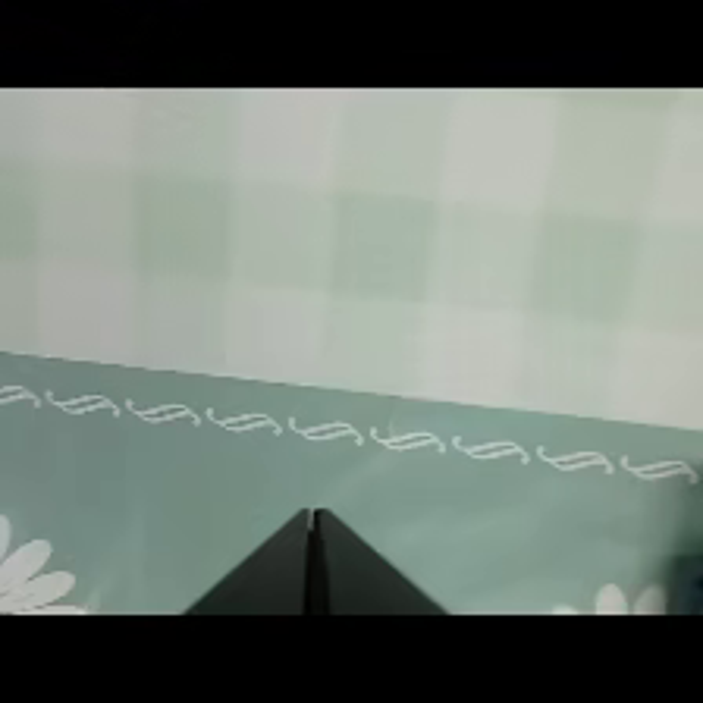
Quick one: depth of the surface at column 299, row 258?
Somewhere near 306 mm.

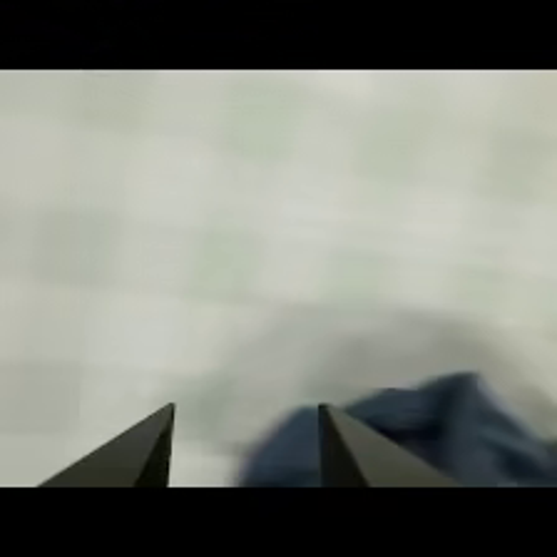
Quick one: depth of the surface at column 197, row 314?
Somewhere near 326 mm.

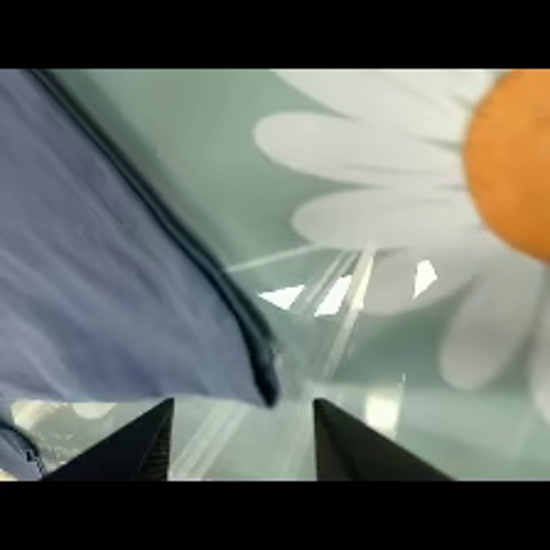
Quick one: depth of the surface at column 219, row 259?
Somewhere near 170 mm.

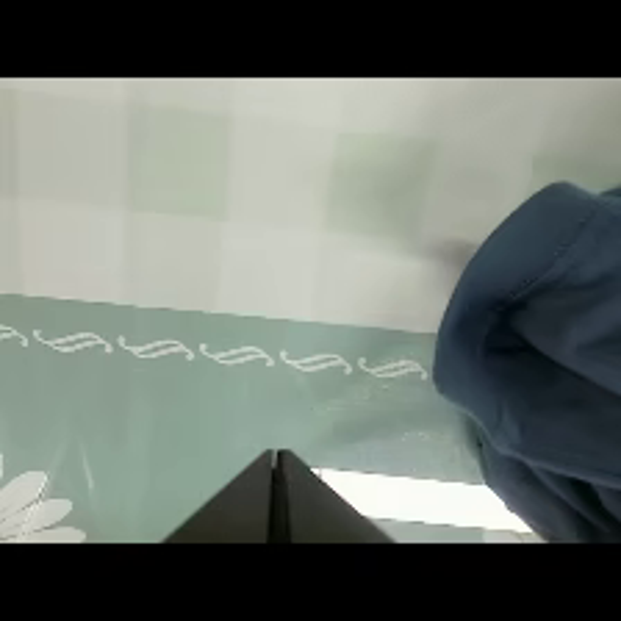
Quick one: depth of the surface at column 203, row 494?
Somewhere near 333 mm.

